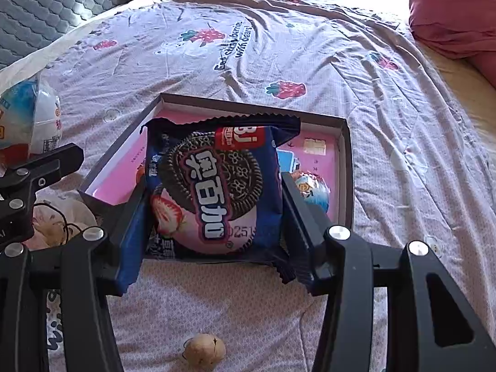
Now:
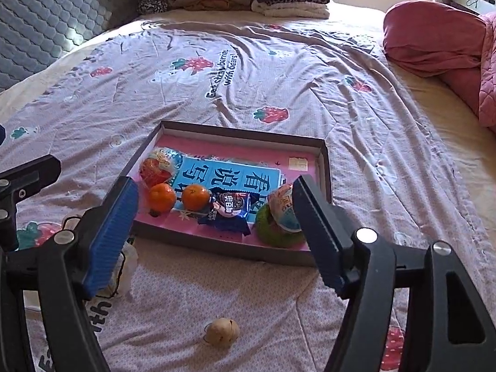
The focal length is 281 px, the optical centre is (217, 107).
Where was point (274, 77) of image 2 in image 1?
[291, 50]
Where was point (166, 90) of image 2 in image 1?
[172, 62]
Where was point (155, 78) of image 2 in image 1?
[161, 50]
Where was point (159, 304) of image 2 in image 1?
[135, 308]
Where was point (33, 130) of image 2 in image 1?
hidden
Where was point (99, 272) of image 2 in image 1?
on the gripper
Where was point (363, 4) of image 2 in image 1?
out of view
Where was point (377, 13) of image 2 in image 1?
out of view
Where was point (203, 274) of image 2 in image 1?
[189, 277]
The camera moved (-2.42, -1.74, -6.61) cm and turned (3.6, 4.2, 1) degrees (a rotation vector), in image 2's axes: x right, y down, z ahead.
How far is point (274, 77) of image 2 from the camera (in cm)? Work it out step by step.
Match in image 1: (291, 50)
Lens distortion: small
Corrected for the turn = (291, 50) rotated by (-3.6, -4.2, -1) degrees = (268, 68)
Disparity in y = 68 - 77 = -9 px, too small to triangulate
Depth by eye ≈ 71.0 cm
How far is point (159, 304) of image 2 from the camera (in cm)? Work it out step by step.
Match in image 1: (135, 308)
Lens distortion: too large to triangulate
Depth by eye ≈ 25.5 cm
